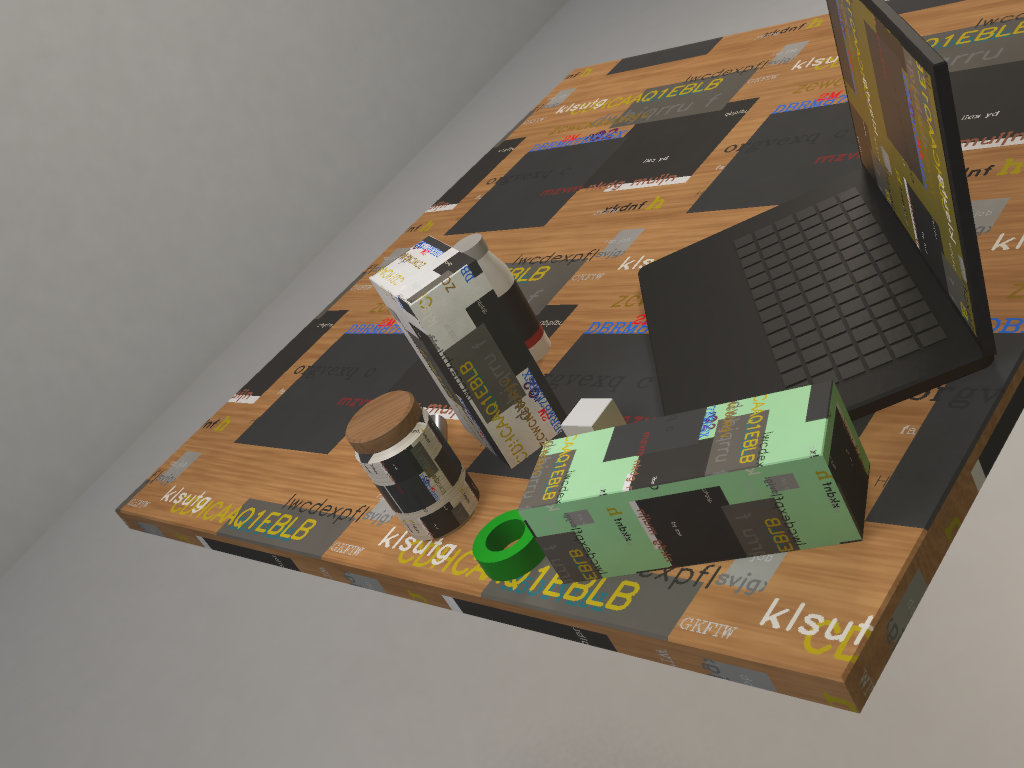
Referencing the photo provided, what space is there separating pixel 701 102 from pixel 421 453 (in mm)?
684

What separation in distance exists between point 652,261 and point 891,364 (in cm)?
35.5

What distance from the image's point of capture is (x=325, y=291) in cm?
372.2

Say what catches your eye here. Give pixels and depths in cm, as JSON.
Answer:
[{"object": "laptop", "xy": [840, 255], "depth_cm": 96.5}, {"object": "jar", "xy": [412, 466], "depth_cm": 89.9}]

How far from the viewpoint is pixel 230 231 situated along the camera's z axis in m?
3.771

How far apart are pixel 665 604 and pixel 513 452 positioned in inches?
9.47

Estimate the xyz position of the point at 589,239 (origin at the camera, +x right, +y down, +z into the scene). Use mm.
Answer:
(79, -148, 1246)

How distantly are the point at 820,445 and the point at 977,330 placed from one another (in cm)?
16.6

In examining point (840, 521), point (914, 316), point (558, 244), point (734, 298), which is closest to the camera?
point (840, 521)

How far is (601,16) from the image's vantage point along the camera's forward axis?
467.1 centimetres

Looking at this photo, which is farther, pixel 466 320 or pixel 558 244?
pixel 558 244

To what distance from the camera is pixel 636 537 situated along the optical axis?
0.775 m

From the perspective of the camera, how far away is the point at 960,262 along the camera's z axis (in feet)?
2.526

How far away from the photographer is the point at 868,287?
35.76 inches

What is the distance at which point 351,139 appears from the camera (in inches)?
163.74

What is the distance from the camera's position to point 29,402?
3.262 meters

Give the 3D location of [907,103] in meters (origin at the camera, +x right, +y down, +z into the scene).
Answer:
(0.255, -0.181, 0.787)

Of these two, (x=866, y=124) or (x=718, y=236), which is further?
(x=718, y=236)
